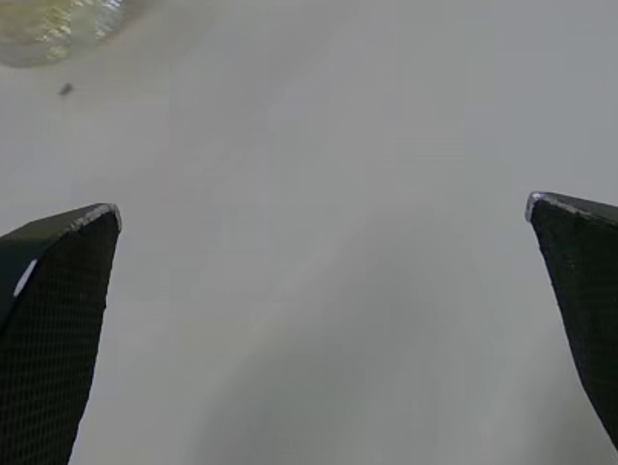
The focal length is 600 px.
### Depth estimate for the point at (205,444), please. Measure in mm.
It's about 125 mm away.

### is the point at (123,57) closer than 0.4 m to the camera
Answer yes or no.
Yes.

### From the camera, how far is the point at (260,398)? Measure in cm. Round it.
The camera is 14 cm from the point at (260,398).

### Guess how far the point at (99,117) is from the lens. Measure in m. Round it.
The depth is 0.22 m.

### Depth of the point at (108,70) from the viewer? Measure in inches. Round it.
Looks like 9 in.

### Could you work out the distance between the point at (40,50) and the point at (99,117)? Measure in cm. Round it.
Approximately 6 cm.

